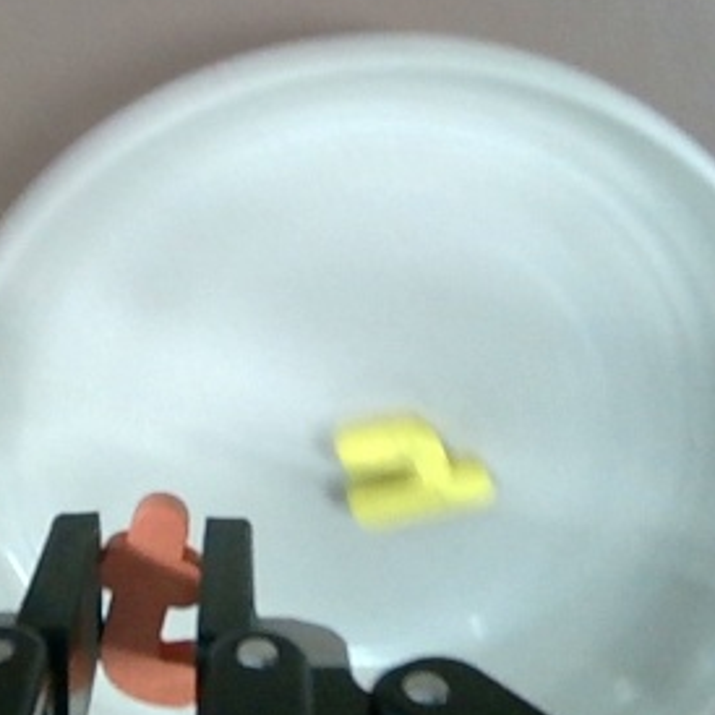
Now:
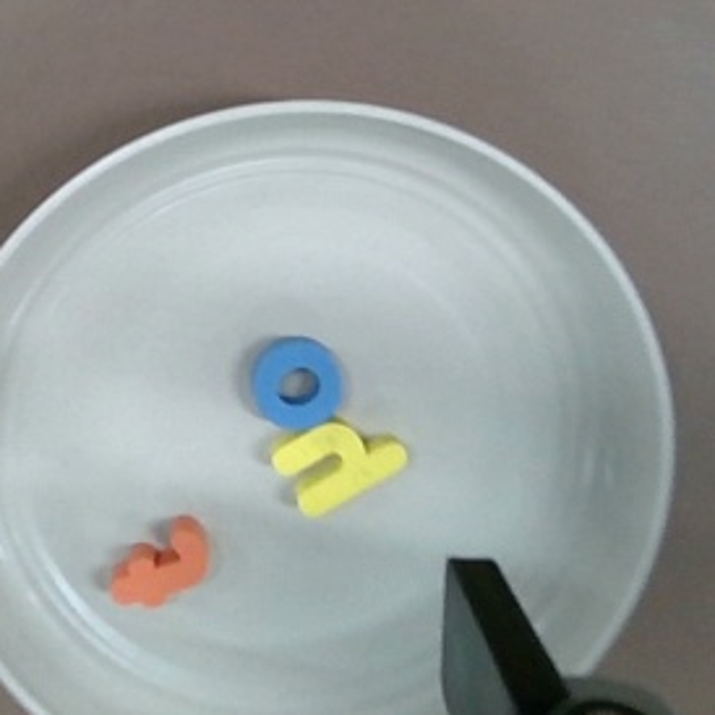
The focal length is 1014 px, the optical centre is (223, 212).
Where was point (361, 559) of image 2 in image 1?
[425, 584]
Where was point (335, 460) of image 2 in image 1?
[408, 471]
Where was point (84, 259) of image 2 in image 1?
[130, 211]
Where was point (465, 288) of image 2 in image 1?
[593, 284]
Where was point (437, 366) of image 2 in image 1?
[544, 373]
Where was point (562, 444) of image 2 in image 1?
[684, 479]
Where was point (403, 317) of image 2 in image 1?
[511, 311]
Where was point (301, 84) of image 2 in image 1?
[416, 14]
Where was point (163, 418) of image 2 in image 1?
[208, 405]
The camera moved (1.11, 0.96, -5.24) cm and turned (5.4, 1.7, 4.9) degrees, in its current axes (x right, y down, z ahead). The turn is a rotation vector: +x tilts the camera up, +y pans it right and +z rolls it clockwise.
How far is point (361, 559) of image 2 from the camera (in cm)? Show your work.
Same point in image 1: (425, 584)
Lens distortion: small
Corrected for the turn = (425, 584) rotated by (-5.4, -1.7, -4.9) degrees = (437, 676)
Shift in y = 676 - 559 = 117 px
Pixels from centre = 676 - 212 = 464 px
Depth = (focal length * move down - pixels from centre * move ahead) / shift = (1014 * 0.96 - 464 * (-5.24)) / 117 = (973.44 - (-2431.36)) / 117 = 3404.8 / 117 = 29.1 cm
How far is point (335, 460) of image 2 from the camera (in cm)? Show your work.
Same point in image 1: (408, 471)
Lens distortion: small
Corrected for the turn = (408, 471) rotated by (-5.4, -1.7, -4.9) degrees = (408, 558)
Shift in y = 558 - 460 = 98 px
Pixels from centre = 558 - 212 = 346 px
Depth = (focal length * move down - pixels from centre * move ahead) / shift = (1014 * 0.96 - 346 * (-5.24)) / 98 = (973.44 - (-1813.04)) / 98 = 2786.48 / 98 = 28.4 cm
